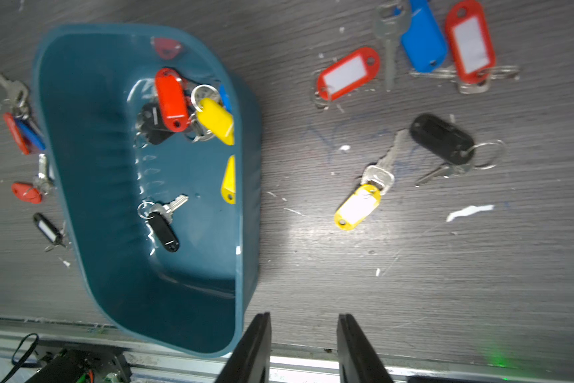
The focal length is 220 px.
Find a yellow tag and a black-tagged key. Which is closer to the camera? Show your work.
Yellow tag: at (363, 202), depth ≈ 19.5 cm
Black-tagged key: at (436, 134), depth ≈ 16.7 cm
Compare the depths: 16.7 < 19.5
Closer: black-tagged key
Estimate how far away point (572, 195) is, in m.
0.163
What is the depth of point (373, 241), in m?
0.210
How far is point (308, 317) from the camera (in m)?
0.255
